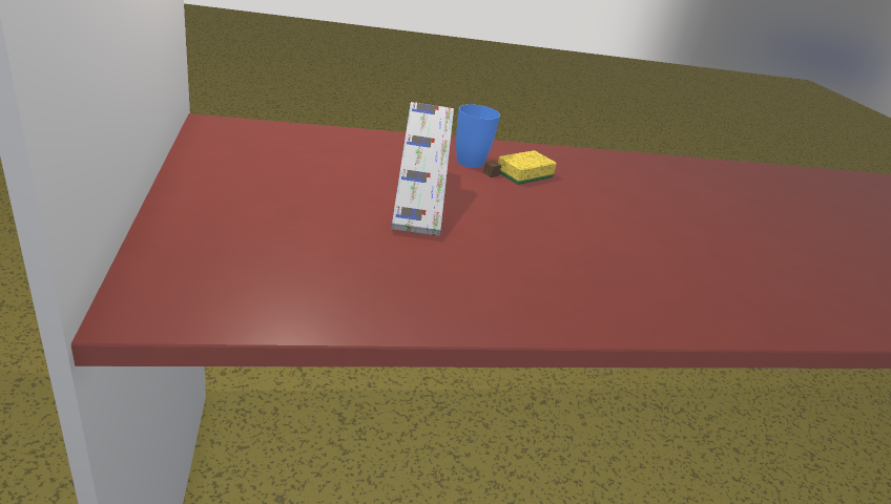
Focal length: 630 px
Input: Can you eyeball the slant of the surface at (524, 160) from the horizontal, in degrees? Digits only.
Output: 0
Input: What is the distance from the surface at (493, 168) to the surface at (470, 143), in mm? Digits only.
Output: 60
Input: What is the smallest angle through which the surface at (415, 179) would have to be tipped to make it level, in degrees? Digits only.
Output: 30
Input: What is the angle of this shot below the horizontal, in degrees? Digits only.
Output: 31
